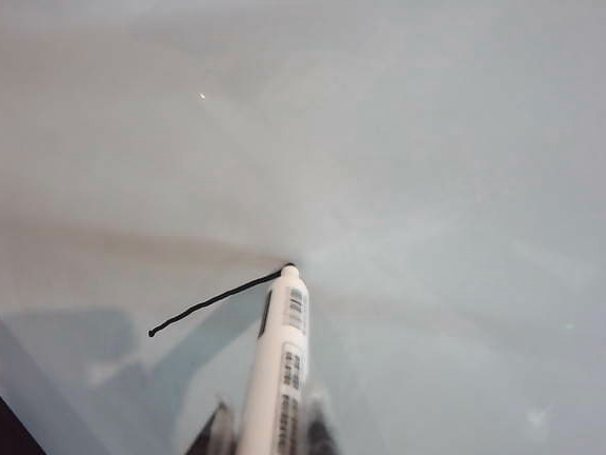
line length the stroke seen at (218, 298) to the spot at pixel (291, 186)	0.073 meters.
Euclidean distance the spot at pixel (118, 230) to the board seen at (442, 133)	0.172 meters.
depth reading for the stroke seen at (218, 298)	0.229 meters.
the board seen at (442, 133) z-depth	0.161 meters.
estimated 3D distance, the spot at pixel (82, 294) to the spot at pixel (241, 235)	0.126 meters.
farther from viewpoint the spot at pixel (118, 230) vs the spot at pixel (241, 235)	The spot at pixel (118, 230).
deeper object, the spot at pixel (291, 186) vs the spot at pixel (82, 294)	The spot at pixel (82, 294).
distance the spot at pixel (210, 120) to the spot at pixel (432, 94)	0.093 meters.
